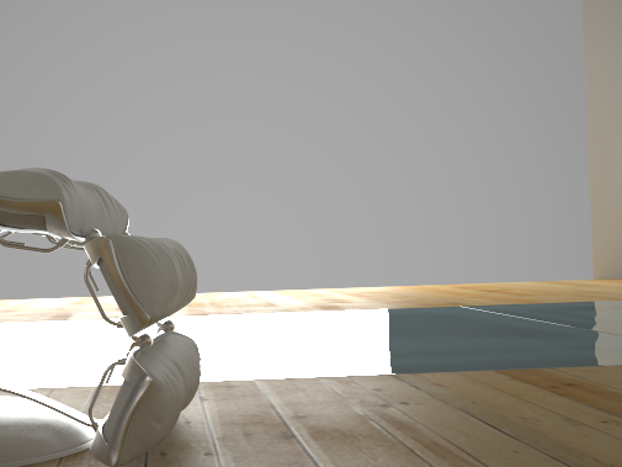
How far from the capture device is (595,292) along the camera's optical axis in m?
5.77

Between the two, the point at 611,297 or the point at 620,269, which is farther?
the point at 620,269

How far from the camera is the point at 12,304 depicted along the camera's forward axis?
6355mm

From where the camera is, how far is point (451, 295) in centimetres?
596

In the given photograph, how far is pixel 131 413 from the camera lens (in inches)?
52.2

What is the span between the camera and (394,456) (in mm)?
1438

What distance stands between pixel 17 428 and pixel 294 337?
77.3 inches

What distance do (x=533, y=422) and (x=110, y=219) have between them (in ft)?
2.37

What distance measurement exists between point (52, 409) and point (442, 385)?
0.86 metres

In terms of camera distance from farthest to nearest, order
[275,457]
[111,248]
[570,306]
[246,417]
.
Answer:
[570,306], [246,417], [275,457], [111,248]

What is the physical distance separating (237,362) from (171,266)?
4.10 ft

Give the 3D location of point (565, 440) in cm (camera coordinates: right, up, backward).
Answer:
(35, -28, -153)

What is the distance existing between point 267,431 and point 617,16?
6699 mm

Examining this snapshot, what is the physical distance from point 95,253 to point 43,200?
92mm

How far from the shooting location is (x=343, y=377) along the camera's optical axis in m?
2.32

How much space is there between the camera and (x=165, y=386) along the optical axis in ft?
4.50

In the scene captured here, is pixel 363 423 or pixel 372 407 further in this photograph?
pixel 372 407

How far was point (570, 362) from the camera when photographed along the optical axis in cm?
249

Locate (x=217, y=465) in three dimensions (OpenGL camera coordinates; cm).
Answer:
(-12, -30, -140)

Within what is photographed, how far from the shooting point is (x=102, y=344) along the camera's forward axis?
3335 millimetres

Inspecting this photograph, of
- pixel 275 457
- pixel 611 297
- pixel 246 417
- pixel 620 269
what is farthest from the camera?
pixel 620 269

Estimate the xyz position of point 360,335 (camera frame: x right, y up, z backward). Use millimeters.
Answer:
(150, -316, -3400)

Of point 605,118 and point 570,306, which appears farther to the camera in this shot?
point 605,118
